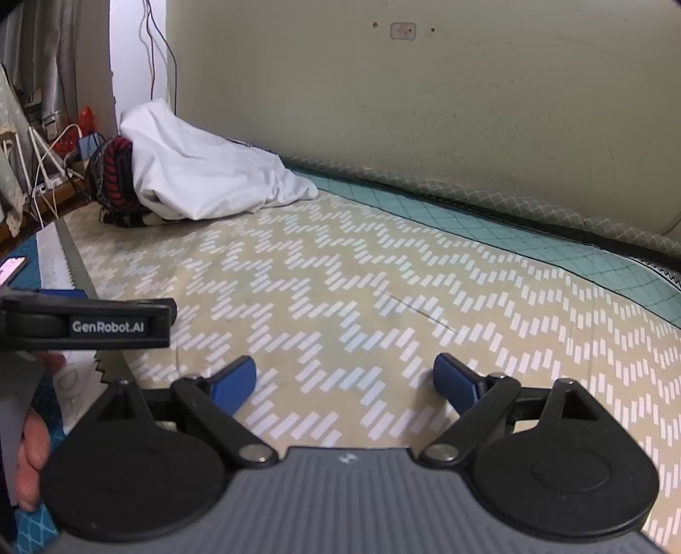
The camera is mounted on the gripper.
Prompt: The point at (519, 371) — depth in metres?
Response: Somewhere near 0.166 metres.

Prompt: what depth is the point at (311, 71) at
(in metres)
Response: 0.425 metres.

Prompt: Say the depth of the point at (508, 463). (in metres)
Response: It's 0.048 metres away.

